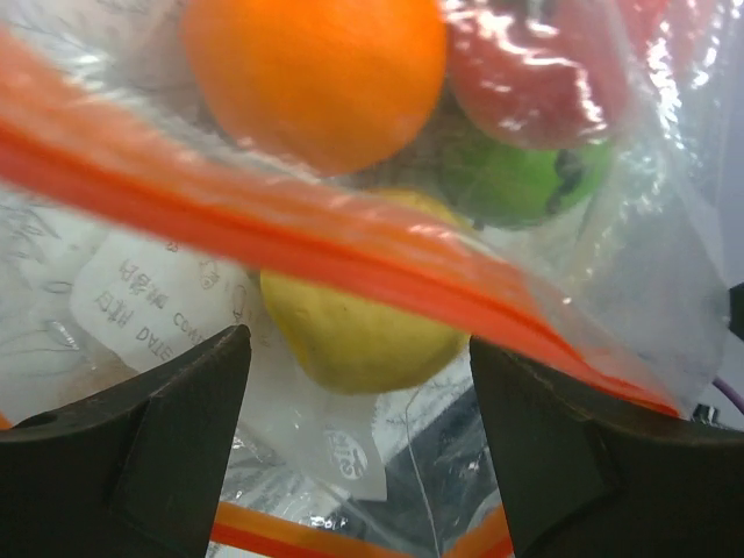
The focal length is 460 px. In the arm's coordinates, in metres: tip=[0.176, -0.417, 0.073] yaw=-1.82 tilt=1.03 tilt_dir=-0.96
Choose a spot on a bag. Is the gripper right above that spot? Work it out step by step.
Bag: at (391, 204)
Spot straight below the gripper: (358, 338)
Error right in the picture ≈ 0.024 m
Error up in the picture ≈ 0.043 m
Picture right, in the arm's axes = (cos(yaw), sin(yaw)) = (cos(-1.82), sin(-1.82)) = (-0.247, -0.969)
Picture up, in the arm's axes = (-sin(yaw), cos(yaw)) = (0.969, -0.247)
Move = error right * picture right + error up * picture up = 0.024 * (-0.247, -0.969) + 0.043 * (0.969, -0.247) = (0.036, -0.034) m
Goal = tip + move = (0.176, -0.417) + (0.036, -0.034) = (0.212, -0.451) m
Distance to move = sqrt(0.036^2 + (-0.034)^2) = 0.050 m
Lined up (within 0.02 m)? 0.050 >= 0.02, so no
